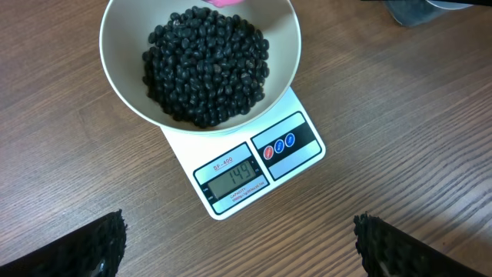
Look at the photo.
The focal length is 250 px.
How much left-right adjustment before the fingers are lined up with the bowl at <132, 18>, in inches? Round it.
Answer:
4in to the left
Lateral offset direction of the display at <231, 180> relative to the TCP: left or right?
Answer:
Left
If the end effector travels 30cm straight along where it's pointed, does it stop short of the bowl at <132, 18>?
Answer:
No
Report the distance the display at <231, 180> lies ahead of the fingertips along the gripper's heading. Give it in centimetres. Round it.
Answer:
16cm
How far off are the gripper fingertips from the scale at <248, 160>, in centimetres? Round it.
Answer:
18cm
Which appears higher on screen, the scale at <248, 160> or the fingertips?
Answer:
The scale at <248, 160>
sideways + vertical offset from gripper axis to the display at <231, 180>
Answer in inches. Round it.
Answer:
1in to the left, then 4in down
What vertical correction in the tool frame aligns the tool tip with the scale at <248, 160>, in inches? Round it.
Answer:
3in down
